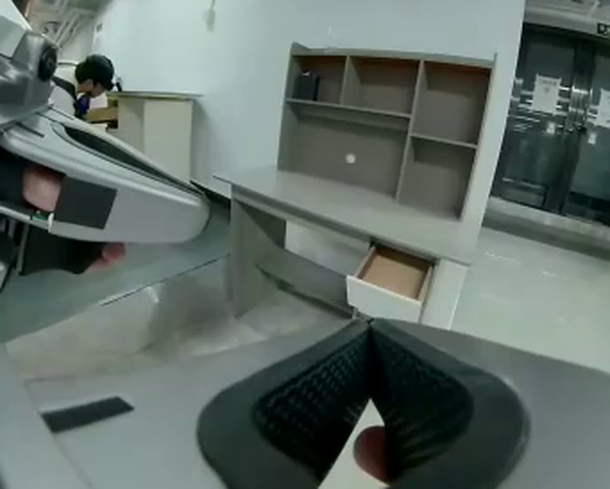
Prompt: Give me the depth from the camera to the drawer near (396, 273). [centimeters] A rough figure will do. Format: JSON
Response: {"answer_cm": 77}

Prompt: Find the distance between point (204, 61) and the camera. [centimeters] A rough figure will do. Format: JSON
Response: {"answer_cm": 164}

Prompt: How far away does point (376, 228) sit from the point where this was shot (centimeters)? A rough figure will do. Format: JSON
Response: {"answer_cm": 74}

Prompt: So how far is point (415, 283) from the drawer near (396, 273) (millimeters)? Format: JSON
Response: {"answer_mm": 67}

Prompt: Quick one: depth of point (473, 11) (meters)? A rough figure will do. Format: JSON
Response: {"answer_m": 0.64}

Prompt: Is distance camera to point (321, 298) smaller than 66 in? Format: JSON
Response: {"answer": true}

